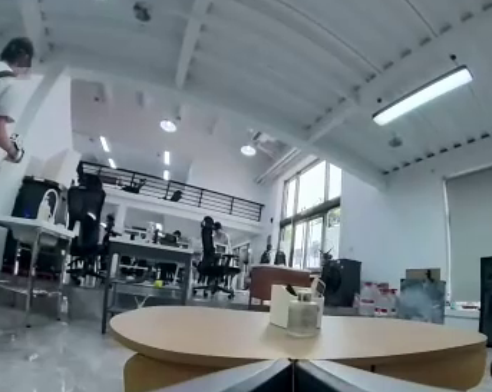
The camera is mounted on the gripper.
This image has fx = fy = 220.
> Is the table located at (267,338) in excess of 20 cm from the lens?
Yes
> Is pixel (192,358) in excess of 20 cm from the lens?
Yes
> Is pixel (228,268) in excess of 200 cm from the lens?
Yes
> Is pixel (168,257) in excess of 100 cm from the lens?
Yes
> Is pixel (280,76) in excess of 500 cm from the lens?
No
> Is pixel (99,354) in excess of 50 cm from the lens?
Yes
